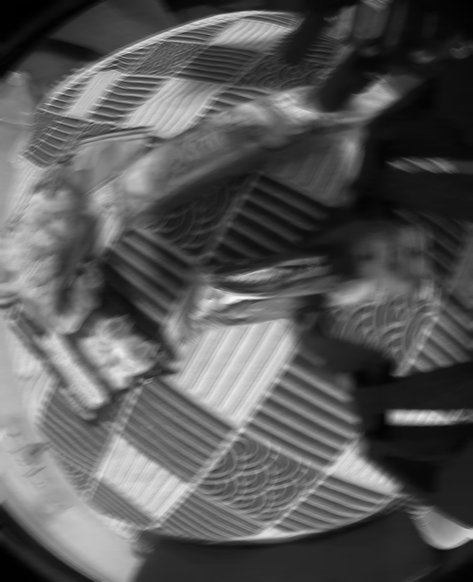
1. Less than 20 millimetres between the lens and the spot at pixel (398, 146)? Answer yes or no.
no
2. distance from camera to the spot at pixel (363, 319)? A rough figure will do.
about 114 millimetres
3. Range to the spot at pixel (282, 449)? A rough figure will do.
about 114 millimetres
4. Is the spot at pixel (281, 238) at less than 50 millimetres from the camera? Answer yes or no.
no
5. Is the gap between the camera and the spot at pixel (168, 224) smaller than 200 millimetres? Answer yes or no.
yes
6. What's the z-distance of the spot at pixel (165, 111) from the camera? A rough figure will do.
about 136 millimetres
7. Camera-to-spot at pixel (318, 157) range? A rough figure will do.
about 119 millimetres
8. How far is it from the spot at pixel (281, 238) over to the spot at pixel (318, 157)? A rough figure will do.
about 63 millimetres
